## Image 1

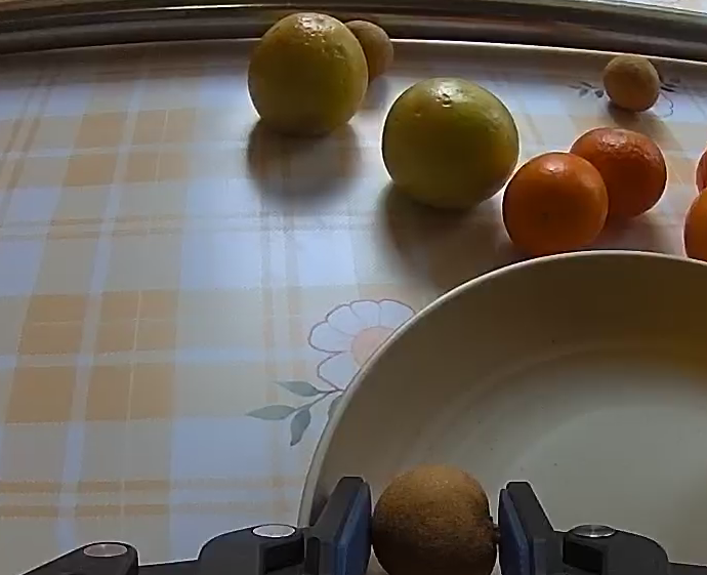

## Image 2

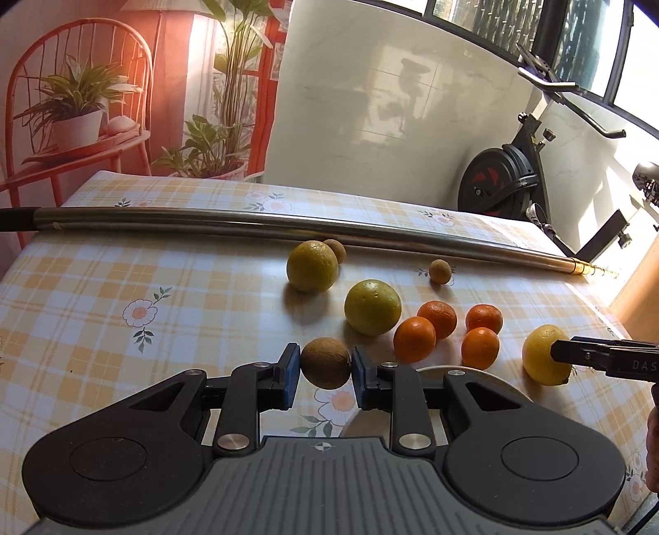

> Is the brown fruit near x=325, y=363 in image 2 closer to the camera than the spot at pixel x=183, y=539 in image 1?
yes
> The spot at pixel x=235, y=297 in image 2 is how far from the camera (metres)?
roughly 0.261m
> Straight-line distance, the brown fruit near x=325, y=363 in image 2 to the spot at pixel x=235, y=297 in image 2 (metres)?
roughly 0.152m
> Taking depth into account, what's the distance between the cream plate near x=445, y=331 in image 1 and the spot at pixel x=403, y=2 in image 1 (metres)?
roughly 0.204m
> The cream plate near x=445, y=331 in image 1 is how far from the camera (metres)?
roughly 0.197m
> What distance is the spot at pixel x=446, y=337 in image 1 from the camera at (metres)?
roughly 0.197m
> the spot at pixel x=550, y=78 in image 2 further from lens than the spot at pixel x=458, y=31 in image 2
no
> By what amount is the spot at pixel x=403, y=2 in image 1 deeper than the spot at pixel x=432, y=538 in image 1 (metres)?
roughly 0.205m
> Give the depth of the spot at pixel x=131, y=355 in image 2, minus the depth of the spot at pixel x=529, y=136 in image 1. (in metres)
-0.119m
